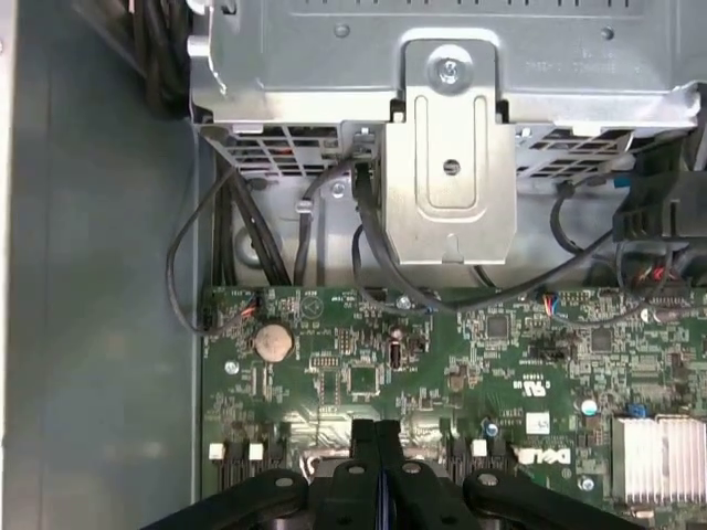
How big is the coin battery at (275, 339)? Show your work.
Physical size ~ 2.1 cm
Endpoints: (259, 355), (287, 328)
Size in the image = sqrt((287 - 259)**2 + (355 - 328)**2) = 39 px
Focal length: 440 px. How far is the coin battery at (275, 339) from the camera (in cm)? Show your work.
Depth = focal length * physical size / size in the image = 440 * 2.1 / 39 = 23.7 cm
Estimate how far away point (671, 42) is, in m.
0.161
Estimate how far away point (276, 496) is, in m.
0.102
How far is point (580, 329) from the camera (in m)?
0.241
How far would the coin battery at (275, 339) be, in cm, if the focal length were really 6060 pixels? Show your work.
Depth = focal length * physical size / size in the image = 6060 * 2.1 / 39 = 326.3 cm
